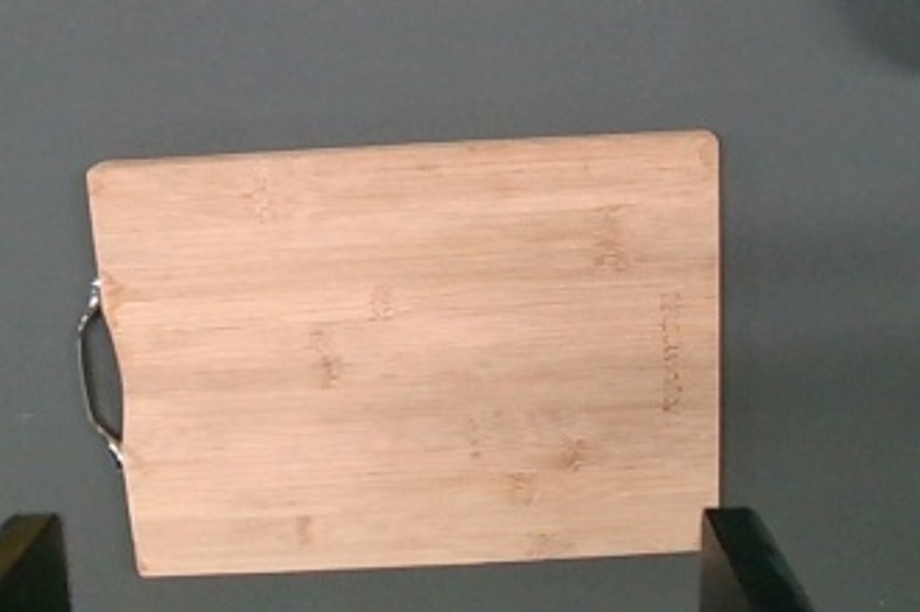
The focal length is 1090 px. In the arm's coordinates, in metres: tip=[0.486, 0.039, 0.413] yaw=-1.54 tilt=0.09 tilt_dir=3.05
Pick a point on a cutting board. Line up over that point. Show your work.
Cutting board: pixel (406, 353)
Going straight down, the gripper lands at: (444, 155)
Gap right in the image ≈ -0.022 m
Gap up in the image ≈ -0.108 m
Image right, in the arm's axes = (cos(yaw), sin(yaw)) = (cos(-1.54), sin(-1.54)) = (0.031, -1.000)
Image up, in the arm's axes = (-sin(yaw), cos(yaw)) = (1.000, 0.031)
Move = gap right × image right + gap up × image up = -0.022 × (0.031, -1.000) + (-0.108) × (1.000, 0.031) = (-0.109, 0.019) m
New position = tip + move = (0.486, 0.039) + (-0.109, 0.019) = (0.377, 0.058) m
Distance to move = √((-0.109)² + 0.019²) = 0.111 m
Already lined up (within 0.02 m)? 0.111 ≥ 0.02, so no
